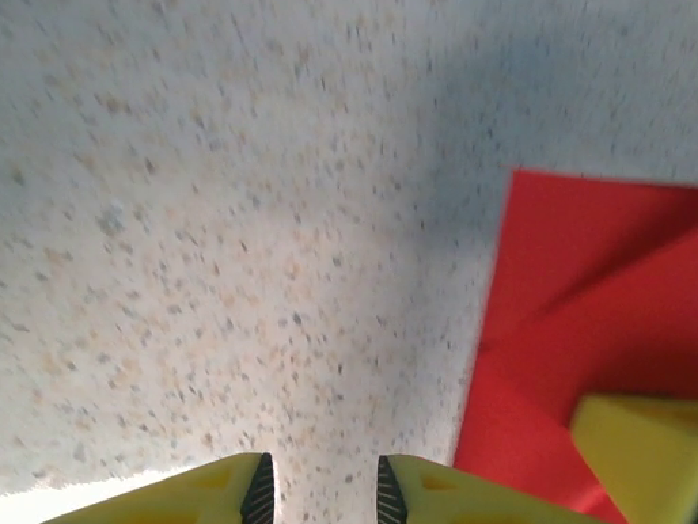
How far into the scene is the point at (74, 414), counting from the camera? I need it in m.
The point at (74, 414) sits about 0.149 meters away.

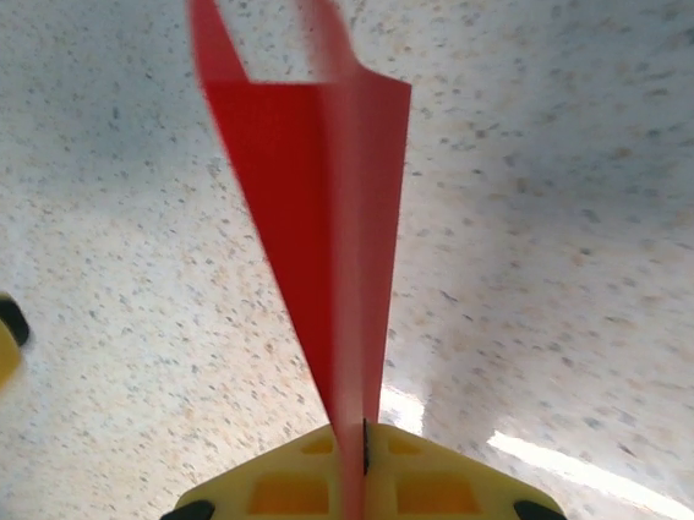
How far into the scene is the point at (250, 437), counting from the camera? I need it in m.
The point at (250, 437) sits about 0.216 meters away.

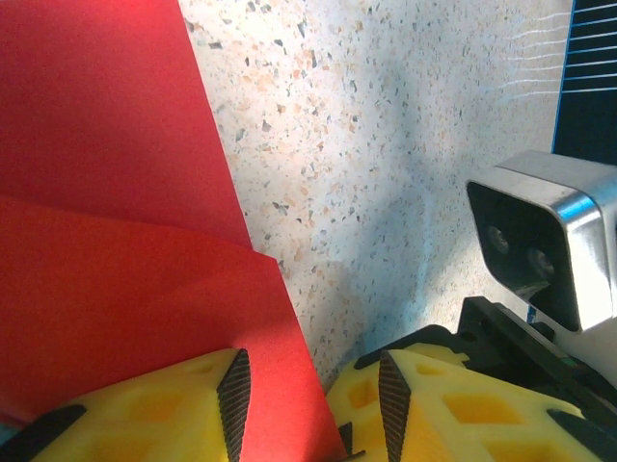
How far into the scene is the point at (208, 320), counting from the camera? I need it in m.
The point at (208, 320) sits about 0.085 meters away.

